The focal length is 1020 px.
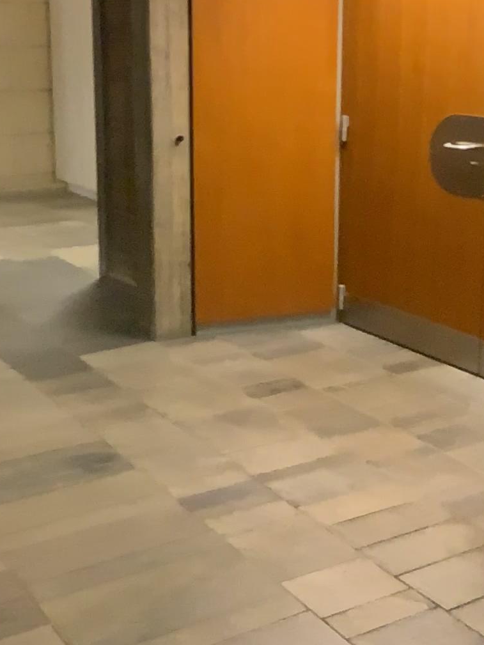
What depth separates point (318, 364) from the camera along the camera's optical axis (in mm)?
4692

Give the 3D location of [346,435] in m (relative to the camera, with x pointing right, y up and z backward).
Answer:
(0.40, -0.42, -3.92)

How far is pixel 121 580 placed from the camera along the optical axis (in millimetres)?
2898

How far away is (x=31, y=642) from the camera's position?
2612 millimetres

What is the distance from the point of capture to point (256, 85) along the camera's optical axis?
4888 mm

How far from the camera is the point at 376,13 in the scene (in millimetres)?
4795

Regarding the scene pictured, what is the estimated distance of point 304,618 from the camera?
107 inches

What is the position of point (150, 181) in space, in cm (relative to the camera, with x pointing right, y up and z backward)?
(-44, 68, -490)

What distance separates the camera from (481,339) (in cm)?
450

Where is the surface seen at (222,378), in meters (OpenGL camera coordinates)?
(-0.08, -0.24, -4.49)

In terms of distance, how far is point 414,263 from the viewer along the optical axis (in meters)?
4.85

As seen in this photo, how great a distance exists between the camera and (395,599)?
111 inches
